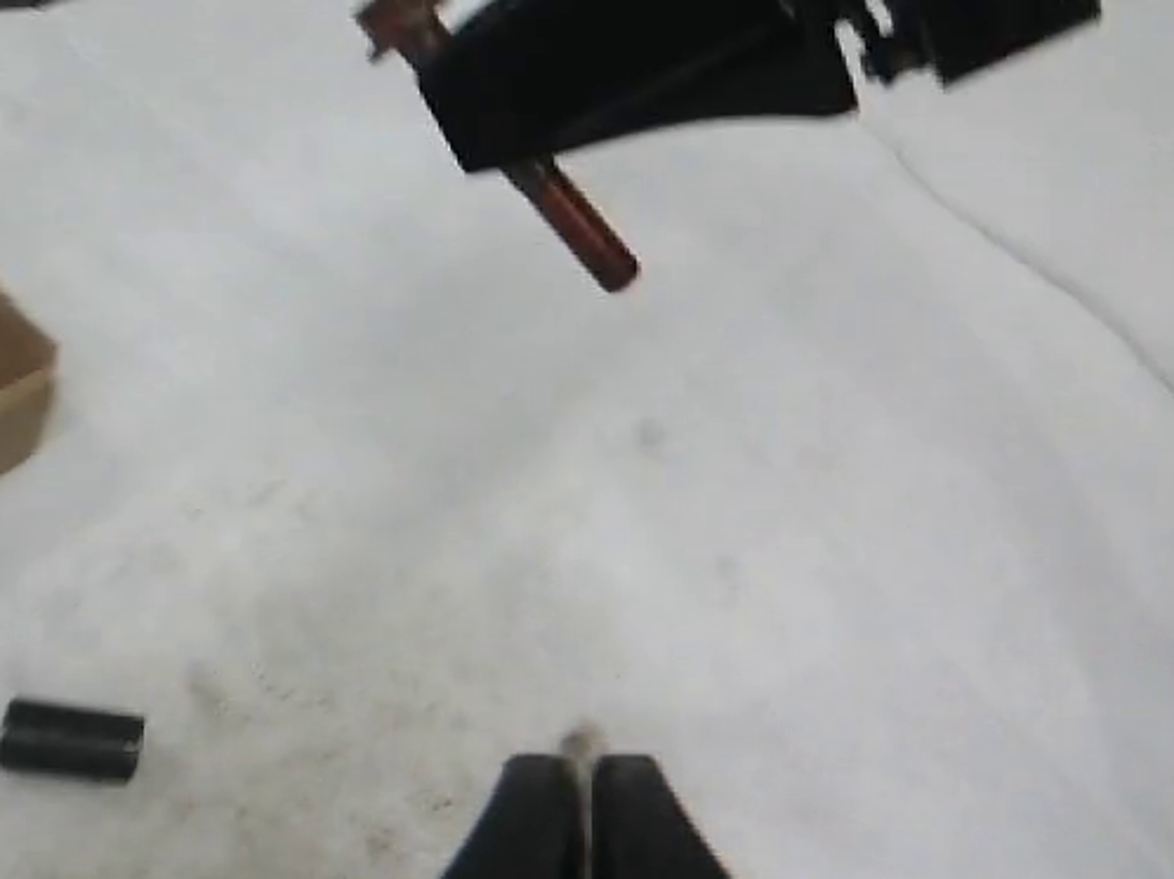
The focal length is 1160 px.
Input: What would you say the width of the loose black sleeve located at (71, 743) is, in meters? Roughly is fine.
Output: 0.02 meters
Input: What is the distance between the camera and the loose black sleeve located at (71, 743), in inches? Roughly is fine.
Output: 12 inches
